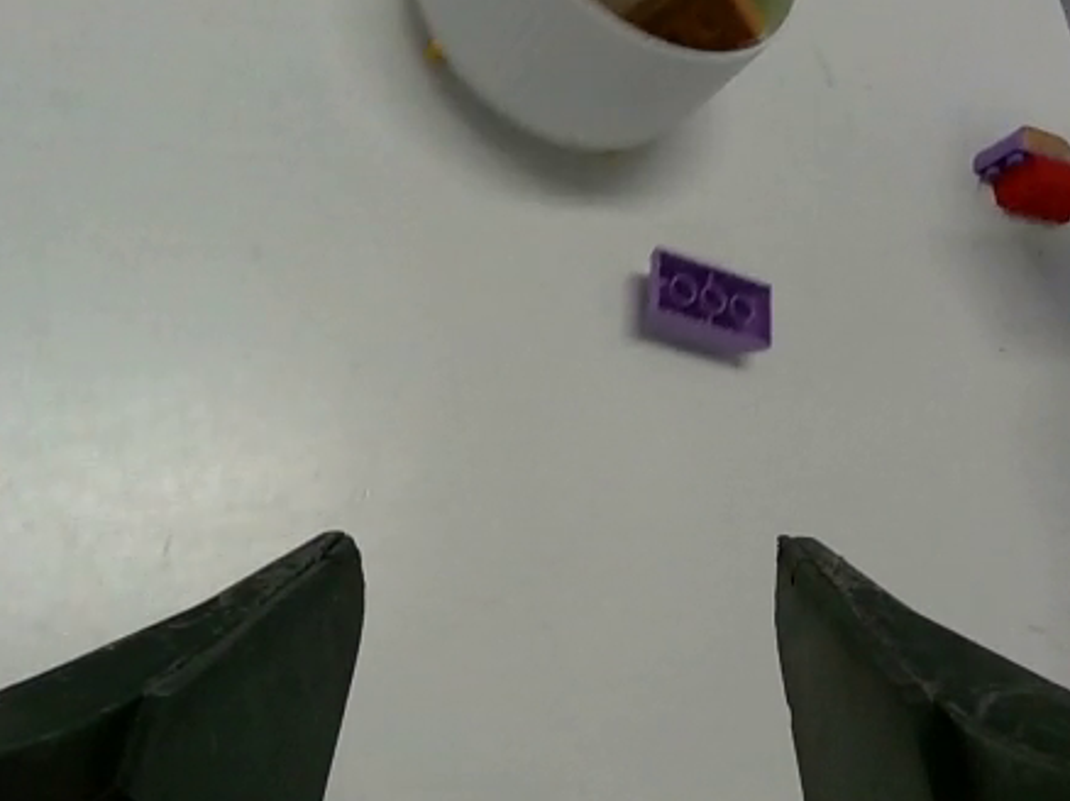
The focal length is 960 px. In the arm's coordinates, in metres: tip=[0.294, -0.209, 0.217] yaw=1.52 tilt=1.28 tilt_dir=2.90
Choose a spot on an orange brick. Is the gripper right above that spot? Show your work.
Orange brick: pixel (697, 6)
Where the gripper would land: (254, 677)
Error right in the image ~ 0.111 m
Error up in the image ~ 0.250 m
Image right, in the arm's axes = (cos(yaw), sin(yaw)) = (cos(1.52), sin(1.52)) = (0.051, 0.999)
Image up, in the arm's axes = (-sin(yaw), cos(yaw)) = (-0.999, 0.051)
Move = error right * image right + error up * image up = 0.111 * (0.051, 0.999) + 0.250 * (-0.999, 0.051) = (-0.244, 0.124) m
Goal = tip + move = (0.294, -0.209) + (-0.244, 0.124) = (0.050, -0.085) m
Length of the move = sqrt((-0.244)**2 + 0.124**2) = 0.274 m
Lined up (within 0.02 m)? 0.274 >= 0.02, so no
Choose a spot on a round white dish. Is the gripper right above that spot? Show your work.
Round white dish: pixel (570, 59)
Where the gripper would land: (254, 677)
Error right in the image ~ 0.070 m
Error up in the image ~ 0.224 m
Image right, in the arm's axes = (cos(yaw), sin(yaw)) = (cos(1.52), sin(1.52)) = (0.051, 0.999)
Image up, in the arm's axes = (-sin(yaw), cos(yaw)) = (-0.999, 0.051)
Move = error right * image right + error up * image up = 0.070 * (0.051, 0.999) + 0.224 * (-0.999, 0.051) = (-0.220, 0.081) m
Goal = tip + move = (0.294, -0.209) + (-0.220, 0.081) = (0.074, -0.128) m
Length of the move = sqrt((-0.220)**2 + 0.081**2) = 0.234 m
Lined up (within 0.02 m)? 0.234 >= 0.02, so no
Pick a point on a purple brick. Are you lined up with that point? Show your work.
Purple brick: pixel (707, 306)
Where the gripper would land: (254, 677)
Error right in the image ~ 0.171 m
Error up in the image ~ 0.172 m
Image right, in the arm's axes = (cos(yaw), sin(yaw)) = (cos(1.52), sin(1.52)) = (0.051, 0.999)
Image up, in the arm's axes = (-sin(yaw), cos(yaw)) = (-0.999, 0.051)
Move = error right * image right + error up * image up = 0.171 * (0.051, 0.999) + 0.172 * (-0.999, 0.051) = (-0.163, 0.180) m
Goal = tip + move = (0.294, -0.209) + (-0.163, 0.180) = (0.131, -0.029) m
Length of the move = sqrt((-0.163)**2 + 0.180**2) = 0.243 m
Lined up (within 0.02 m)? 0.243 >= 0.02, so no
